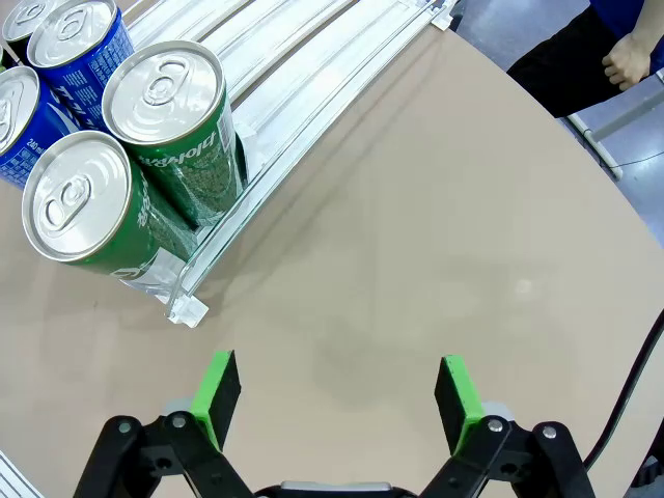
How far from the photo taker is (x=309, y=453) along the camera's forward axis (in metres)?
0.25

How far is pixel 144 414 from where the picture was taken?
23.4cm

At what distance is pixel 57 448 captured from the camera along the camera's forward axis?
0.708 feet

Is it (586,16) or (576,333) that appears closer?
(576,333)

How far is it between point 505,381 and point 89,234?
0.991ft

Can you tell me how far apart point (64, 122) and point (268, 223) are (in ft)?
0.51

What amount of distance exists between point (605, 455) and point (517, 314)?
21.3 centimetres

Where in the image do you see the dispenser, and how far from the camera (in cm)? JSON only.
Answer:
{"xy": [301, 72], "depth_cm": 28.6}

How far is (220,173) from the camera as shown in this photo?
0.590 ft

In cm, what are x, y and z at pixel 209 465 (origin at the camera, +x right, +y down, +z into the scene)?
(-3.0, 5.1, 7.8)

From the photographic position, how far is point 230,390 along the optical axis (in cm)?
12.4

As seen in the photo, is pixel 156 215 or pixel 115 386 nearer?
pixel 156 215

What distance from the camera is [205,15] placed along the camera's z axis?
0.933 feet

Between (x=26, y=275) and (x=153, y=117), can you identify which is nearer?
(x=153, y=117)

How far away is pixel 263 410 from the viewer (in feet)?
0.81

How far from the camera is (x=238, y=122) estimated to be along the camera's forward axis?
0.883 ft

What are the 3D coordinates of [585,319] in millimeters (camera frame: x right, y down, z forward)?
(242, 58, 294)

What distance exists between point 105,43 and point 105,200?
84 mm
